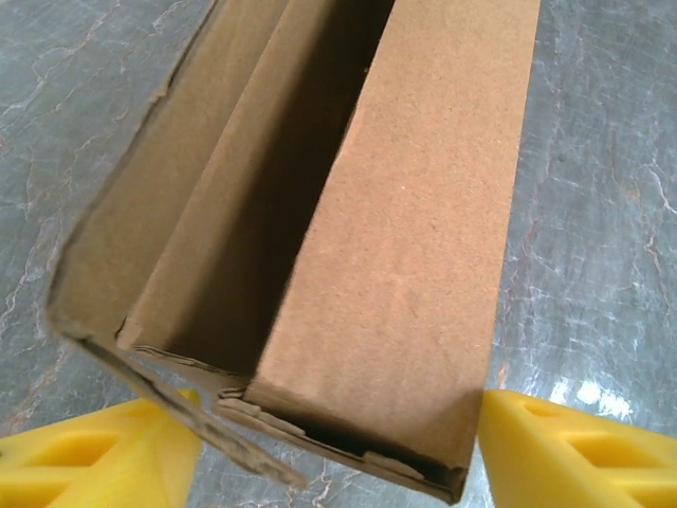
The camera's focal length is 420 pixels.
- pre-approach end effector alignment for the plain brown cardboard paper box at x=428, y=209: 2.6 centimeters to the right and 3.2 centimeters up.
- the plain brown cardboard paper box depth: 12.0 centimeters.
